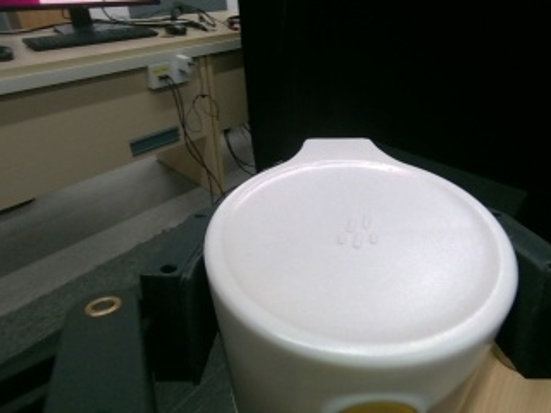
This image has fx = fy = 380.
1. The white lid @ (362, 250) is how far from the camera?
As far as I can tell, the white lid @ (362, 250) is 0.07 m from the camera.
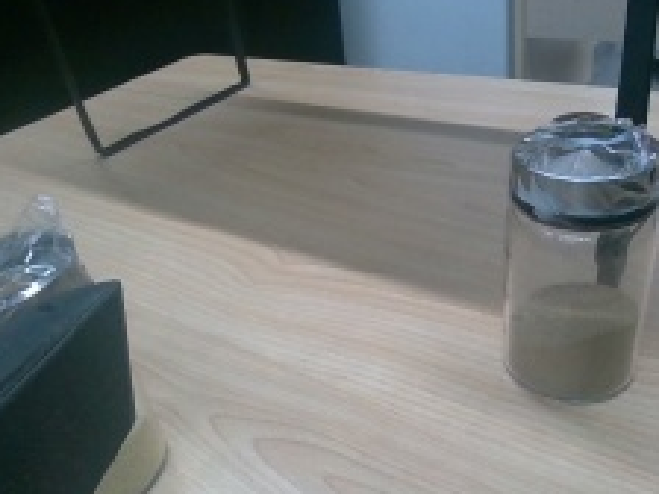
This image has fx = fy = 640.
2. The spot at pixel (439, 95) is how far from the camera?
As far as I can tell, the spot at pixel (439, 95) is 0.70 m from the camera.
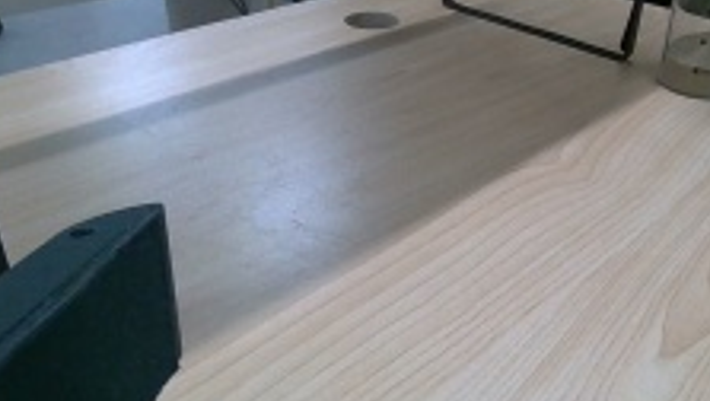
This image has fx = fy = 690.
3. The spot at pixel (619, 275) is how far from the camera?
As far as I can tell, the spot at pixel (619, 275) is 0.35 m from the camera.
